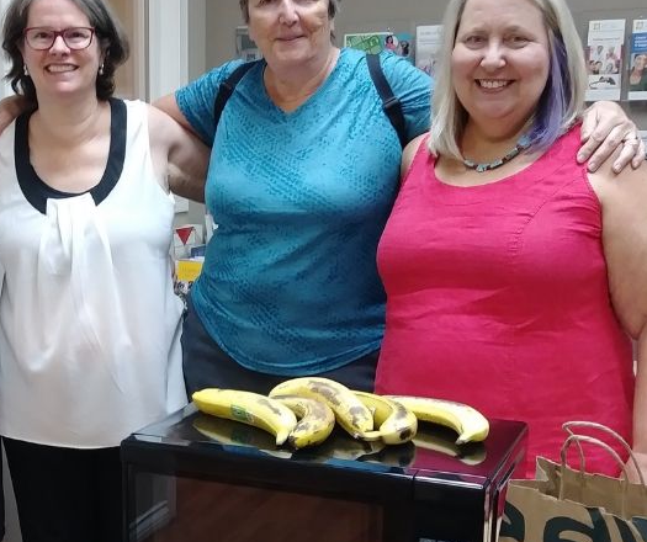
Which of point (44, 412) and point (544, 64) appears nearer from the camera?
point (544, 64)

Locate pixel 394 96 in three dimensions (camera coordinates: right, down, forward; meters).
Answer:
(0.12, -0.31, 1.82)

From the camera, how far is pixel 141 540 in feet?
3.81

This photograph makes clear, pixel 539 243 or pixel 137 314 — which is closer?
pixel 539 243

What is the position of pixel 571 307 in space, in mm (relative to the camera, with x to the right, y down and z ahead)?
(353, 54, 1474)

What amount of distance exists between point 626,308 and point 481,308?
205mm

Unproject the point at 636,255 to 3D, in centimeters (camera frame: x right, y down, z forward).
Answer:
(44, -2, 145)

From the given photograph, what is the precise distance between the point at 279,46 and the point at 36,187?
1.65ft

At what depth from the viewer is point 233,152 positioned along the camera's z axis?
183 centimetres

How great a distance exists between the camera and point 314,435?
111cm

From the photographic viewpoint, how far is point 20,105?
75.8 inches

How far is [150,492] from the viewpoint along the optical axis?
1149mm

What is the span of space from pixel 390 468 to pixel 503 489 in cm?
13

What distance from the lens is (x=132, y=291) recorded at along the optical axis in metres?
1.77

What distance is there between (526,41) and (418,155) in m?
0.26

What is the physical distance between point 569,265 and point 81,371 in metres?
0.85

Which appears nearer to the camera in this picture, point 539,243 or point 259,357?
point 539,243

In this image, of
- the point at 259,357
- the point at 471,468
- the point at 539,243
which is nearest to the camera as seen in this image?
the point at 471,468

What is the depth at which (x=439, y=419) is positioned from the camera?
3.84ft

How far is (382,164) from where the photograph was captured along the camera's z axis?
1.76 meters

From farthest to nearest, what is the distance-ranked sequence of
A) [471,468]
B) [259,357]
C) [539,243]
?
[259,357] > [539,243] > [471,468]

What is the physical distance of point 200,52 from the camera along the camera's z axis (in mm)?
3367

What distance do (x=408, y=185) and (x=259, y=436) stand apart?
2.04ft
